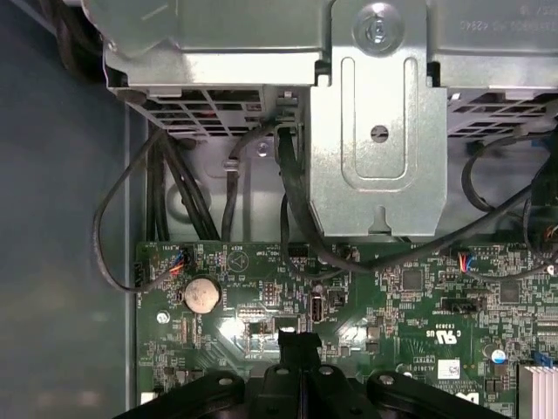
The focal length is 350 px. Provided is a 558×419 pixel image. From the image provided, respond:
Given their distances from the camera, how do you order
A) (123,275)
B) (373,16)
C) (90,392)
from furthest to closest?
(123,275) > (90,392) > (373,16)

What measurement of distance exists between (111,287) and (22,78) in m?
0.10

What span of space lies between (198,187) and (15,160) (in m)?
0.10

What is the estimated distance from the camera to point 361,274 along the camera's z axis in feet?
0.67

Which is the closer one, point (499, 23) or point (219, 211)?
point (499, 23)

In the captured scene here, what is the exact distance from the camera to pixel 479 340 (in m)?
0.20

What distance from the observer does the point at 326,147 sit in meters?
0.12

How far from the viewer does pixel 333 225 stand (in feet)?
0.40

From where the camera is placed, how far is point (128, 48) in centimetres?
8.1

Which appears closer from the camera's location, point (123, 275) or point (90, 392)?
point (90, 392)

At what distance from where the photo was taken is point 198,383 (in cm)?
10.1

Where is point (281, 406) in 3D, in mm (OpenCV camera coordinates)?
(1, 49, 88)

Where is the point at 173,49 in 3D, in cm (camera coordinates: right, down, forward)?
(-3.7, -5.9, 12.2)

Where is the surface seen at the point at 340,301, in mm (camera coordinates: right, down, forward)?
(37, 51, 203)

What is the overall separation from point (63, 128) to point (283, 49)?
9.4 cm

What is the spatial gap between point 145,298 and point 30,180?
10.4 cm

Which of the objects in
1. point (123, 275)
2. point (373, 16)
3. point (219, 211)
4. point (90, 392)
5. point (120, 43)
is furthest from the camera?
point (219, 211)

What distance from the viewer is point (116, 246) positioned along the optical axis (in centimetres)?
18.4

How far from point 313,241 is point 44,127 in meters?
0.11

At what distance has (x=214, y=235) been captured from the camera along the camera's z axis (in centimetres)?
21.5

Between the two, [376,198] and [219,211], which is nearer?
[376,198]

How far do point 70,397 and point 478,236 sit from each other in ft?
0.76

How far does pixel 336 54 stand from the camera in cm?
12.1
